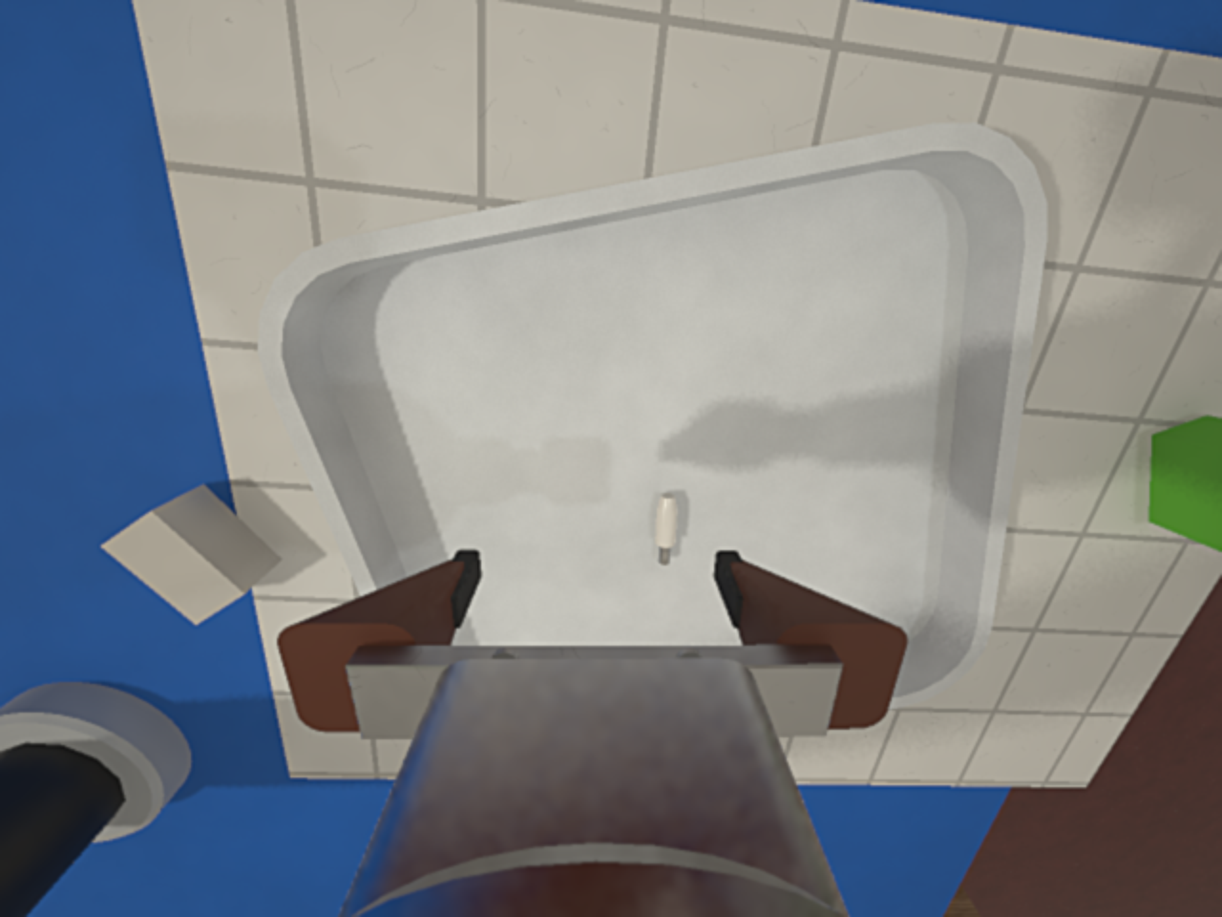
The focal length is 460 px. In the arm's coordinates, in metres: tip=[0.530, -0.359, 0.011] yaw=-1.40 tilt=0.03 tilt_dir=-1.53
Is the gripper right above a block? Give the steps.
Block: at (193, 553)
Going straight down, the gripper lands at: (593, 471)
Gap right in the picture: about -0.156 m
Gap up in the picture: about -0.025 m
Picture right, in the arm's axes = (cos(yaw), sin(yaw)) = (cos(-1.40), sin(-1.40)) = (0.170, -0.985)
Picture up, in the arm's axes = (-sin(yaw), cos(yaw)) = (0.985, 0.170)
Move = gap right * picture right + gap up * picture up = -0.156 * (0.170, -0.985) + (-0.025) * (0.985, 0.170) = (-0.051, 0.149) m
New position = tip + move = (0.530, -0.359) + (-0.051, 0.149) = (0.479, -0.210) m
Length of the move = sqrt((-0.051)^2 + 0.149^2) = 0.157 m
Lined up (within 0.02 m)? 0.157 >= 0.02, so no
